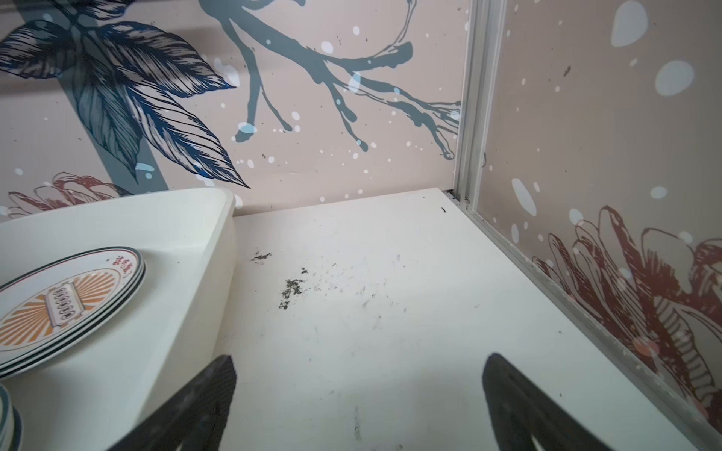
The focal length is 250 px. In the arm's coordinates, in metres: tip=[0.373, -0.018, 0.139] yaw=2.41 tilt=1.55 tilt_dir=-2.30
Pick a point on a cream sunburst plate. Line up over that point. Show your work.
Cream sunburst plate: at (58, 287)
Spot straight below the gripper: below the image
Error right in the image ≈ -0.392 m
Error up in the image ≈ 0.183 m
Image right, in the arm's axes = (cos(yaw), sin(yaw)) = (cos(2.41), sin(2.41)) = (-0.744, 0.668)
Image up, in the arm's axes = (-sin(yaw), cos(yaw)) = (-0.668, -0.744)
Move = error right × image right + error up × image up = -0.392 × (-0.744, 0.668) + 0.183 × (-0.668, -0.744) = (0.169, -0.398) m
Target = tip + move = (0.373, -0.018) + (0.169, -0.398) = (0.542, -0.416) m
Distance to move = √(0.169² + (-0.398)²) = 0.432 m
Lined up before moving (within 0.02 m)? 0.432 ≥ 0.02, so no
